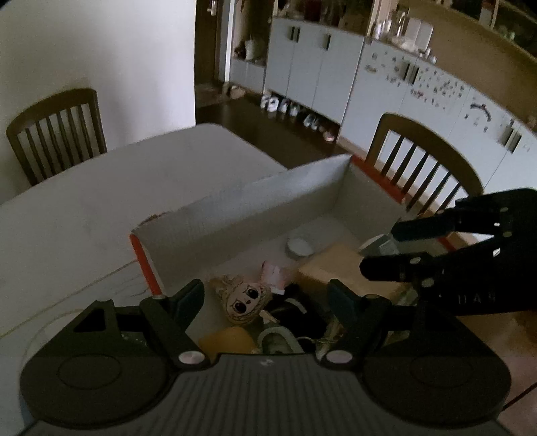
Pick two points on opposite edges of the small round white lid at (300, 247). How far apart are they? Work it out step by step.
Physical size ~ 3.3 cm
Edge pixels: (287, 247), (311, 247)
Size in the image = 311 - 287 = 24 px
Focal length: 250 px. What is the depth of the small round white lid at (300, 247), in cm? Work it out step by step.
Depth = focal length * physical size / size in the image = 250 * 3.3 / 24 = 34.4 cm
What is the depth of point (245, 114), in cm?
224.6
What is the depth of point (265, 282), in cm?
26.2
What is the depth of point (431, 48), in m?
1.19
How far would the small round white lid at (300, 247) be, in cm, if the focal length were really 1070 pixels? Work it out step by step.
Depth = focal length * physical size / size in the image = 1070 * 3.3 / 24 = 147.1 cm
